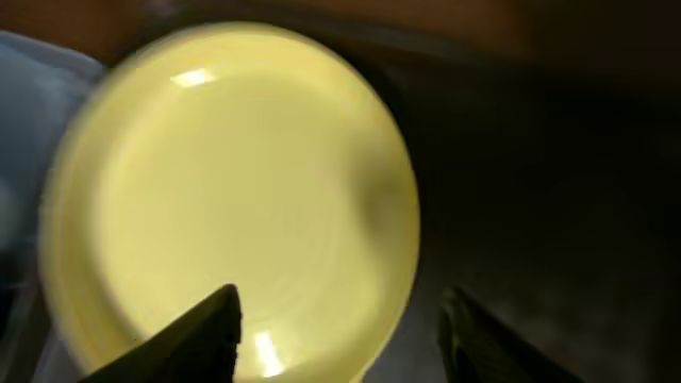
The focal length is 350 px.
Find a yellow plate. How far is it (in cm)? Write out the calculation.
Position in the image: (232, 176)
Edge pixels: (48, 189), (419, 214)
Span in pixels = √((419 − 48)² + (214 − 189)²) = 372 px
Actual span ≈ 18.2 cm
Depth = focal length × actual span / span in pixels = 350 × 18.2 / 372 = 17.1 cm
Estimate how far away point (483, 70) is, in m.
0.154
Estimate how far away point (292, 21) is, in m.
0.174
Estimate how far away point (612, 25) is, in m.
0.146
